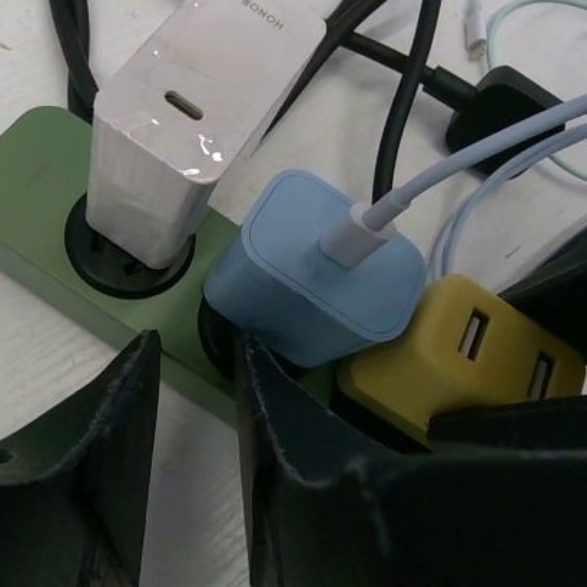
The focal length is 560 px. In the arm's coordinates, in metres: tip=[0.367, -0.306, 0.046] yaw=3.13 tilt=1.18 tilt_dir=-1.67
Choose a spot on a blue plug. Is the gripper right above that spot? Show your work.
Blue plug: at (317, 311)
Where the gripper would land: (196, 342)
Offset right in the picture ≈ 0.021 m
Offset up in the picture ≈ 0.001 m
Picture right, in the arm's axes = (cos(yaw), sin(yaw)) = (cos(3.13), sin(3.13)) = (-1.000, 0.012)
Picture up, in the arm's axes = (-sin(yaw), cos(yaw)) = (-0.012, -1.000)
Move = offset right × picture right + offset up × picture up = 0.021 × (-1.000, 0.012) + 0.001 × (-0.012, -1.000) = (-0.021, -0.001) m
Target = tip + move = (0.367, -0.306) + (-0.021, -0.001) = (0.346, -0.307) m
Length of the move = √((-0.021)² + (-0.001)²) = 0.021 m
Lined up (within 0.02 m)? 0.021 ≥ 0.02, so no
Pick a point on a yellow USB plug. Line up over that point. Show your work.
Yellow USB plug: at (467, 351)
Where the gripper would land: (196, 342)
Offset right in the picture ≈ 0.055 m
Offset up in the picture ≈ -0.007 m
Picture right, in the arm's axes = (cos(yaw), sin(yaw)) = (cos(3.13), sin(3.13)) = (-1.000, 0.012)
Picture up, in the arm's axes = (-sin(yaw), cos(yaw)) = (-0.012, -1.000)
Move = offset right × picture right + offset up × picture up = 0.055 × (-1.000, 0.012) + (-0.007) × (-0.012, -1.000) = (-0.055, 0.008) m
Target = tip + move = (0.367, -0.306) + (-0.055, 0.008) = (0.312, -0.298) m
Length of the move = √((-0.055)² + 0.008²) = 0.056 m
Lined up before the move (within 0.02 m)? 0.056 ≥ 0.02, so no
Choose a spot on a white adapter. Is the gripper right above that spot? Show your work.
White adapter: at (189, 106)
Where the gripper would land: (196, 342)
Offset right in the picture ≈ -0.009 m
Offset up in the picture ≈ 0.037 m
Picture right, in the arm's axes = (cos(yaw), sin(yaw)) = (cos(3.13), sin(3.13)) = (-1.000, 0.012)
Picture up, in the arm's axes = (-sin(yaw), cos(yaw)) = (-0.012, -1.000)
Move = offset right × picture right + offset up × picture up = -0.009 × (-1.000, 0.012) + 0.037 × (-0.012, -1.000) = (0.009, -0.037) m
Target = tip + move = (0.367, -0.306) + (0.009, -0.037) = (0.376, -0.343) m
Length of the move = √(0.009² + (-0.037)²) = 0.038 m
Lined up (within 0.02 m)? 0.038 ≥ 0.02, so no
